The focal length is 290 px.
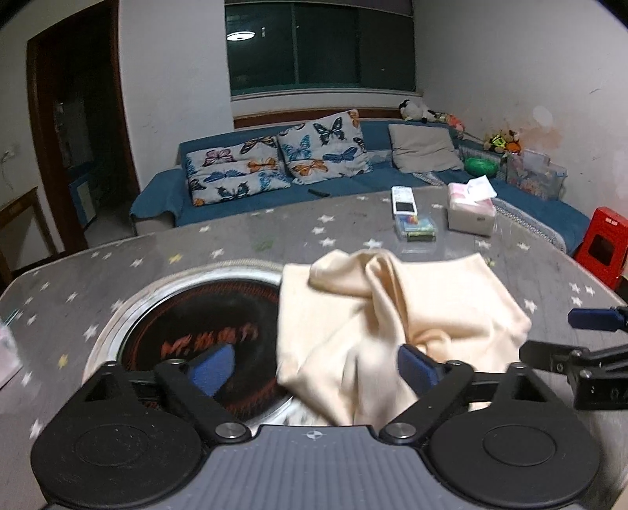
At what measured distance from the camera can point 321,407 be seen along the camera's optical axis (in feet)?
0.703

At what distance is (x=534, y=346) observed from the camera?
13.9 centimetres

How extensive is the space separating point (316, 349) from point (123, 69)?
2208 millimetres

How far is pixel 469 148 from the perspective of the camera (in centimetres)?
205.2

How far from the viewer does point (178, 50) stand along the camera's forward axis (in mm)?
1346

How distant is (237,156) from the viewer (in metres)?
1.691

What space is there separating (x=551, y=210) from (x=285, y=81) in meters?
2.439

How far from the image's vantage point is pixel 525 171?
5.082 ft

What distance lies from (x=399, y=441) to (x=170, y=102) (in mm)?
2166

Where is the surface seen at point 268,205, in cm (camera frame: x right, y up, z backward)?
(-26.0, 36.8, -146.9)

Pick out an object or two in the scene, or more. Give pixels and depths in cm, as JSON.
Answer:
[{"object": "blue sofa", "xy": [251, 195], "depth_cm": 159.5}, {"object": "round inset burner", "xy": [204, 325], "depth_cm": 31.3}]

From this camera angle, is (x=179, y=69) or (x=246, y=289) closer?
(x=246, y=289)

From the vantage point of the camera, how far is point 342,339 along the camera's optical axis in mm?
256

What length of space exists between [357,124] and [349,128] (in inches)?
2.98

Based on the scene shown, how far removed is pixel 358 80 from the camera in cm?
246.6

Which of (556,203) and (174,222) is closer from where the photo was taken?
(174,222)

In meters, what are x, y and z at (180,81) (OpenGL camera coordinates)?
(-0.925, 1.314, -1.480)

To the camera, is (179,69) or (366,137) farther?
(366,137)
